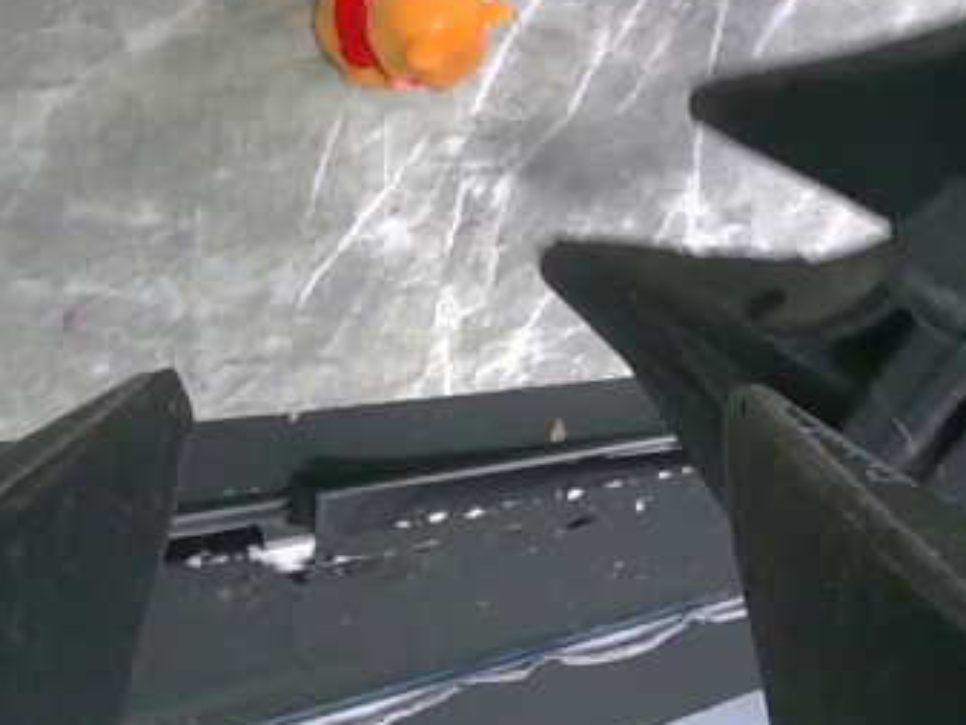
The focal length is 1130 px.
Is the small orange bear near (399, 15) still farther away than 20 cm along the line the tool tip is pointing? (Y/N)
N.
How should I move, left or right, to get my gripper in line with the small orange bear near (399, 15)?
left
